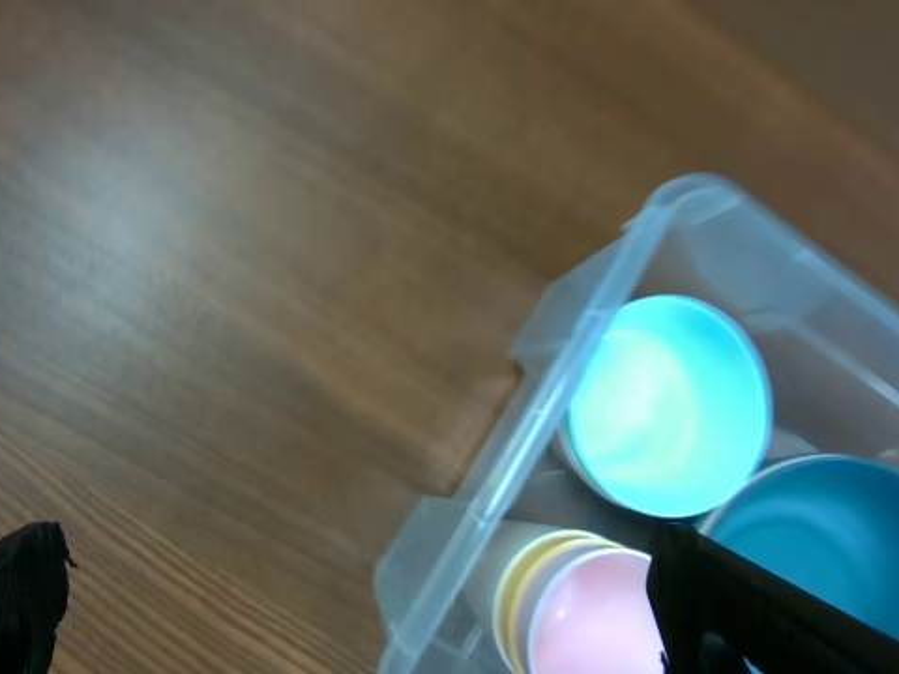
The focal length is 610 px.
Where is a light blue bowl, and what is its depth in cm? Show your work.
Position in the image: (671, 409)
Opposite edges: (628, 506), (724, 313)
Apparent span = √((724 − 628)² + (506 − 313)²) = 216 px
True span ≈ 12.0 cm
Distance = focal length × true span / apparent span = 610 × 12.0 / 216 = 33.9 cm
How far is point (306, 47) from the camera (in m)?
0.40
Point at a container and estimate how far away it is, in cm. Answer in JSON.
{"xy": [862, 371], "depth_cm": 31.7}
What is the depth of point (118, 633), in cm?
33.7
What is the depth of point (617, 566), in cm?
24.9
